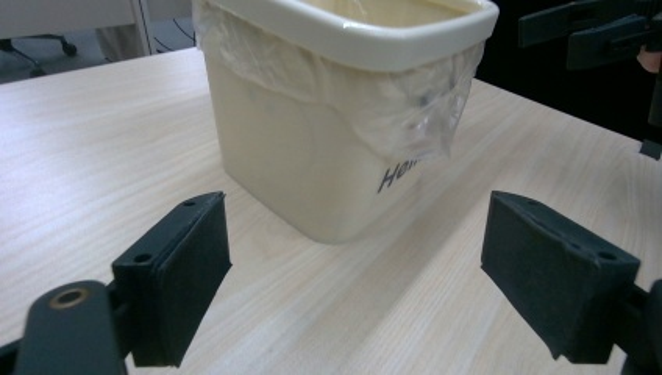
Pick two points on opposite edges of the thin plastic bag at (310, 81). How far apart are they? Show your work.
Actual span ≈ 15.4 cm
Edges: (228, 68), (462, 105)
Span in the image = √((462 - 228)² + (105 - 68)²) = 237 px
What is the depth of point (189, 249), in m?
0.07
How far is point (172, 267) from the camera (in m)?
0.07
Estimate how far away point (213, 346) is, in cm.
18.3
